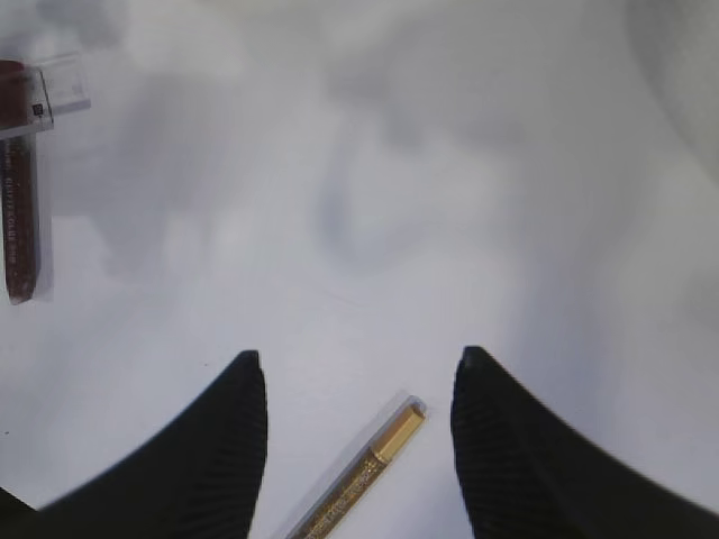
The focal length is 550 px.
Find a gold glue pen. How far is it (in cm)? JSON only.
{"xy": [366, 476], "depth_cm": 30.3}
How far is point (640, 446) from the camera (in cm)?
29.9
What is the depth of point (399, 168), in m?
0.293
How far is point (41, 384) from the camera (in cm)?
32.4
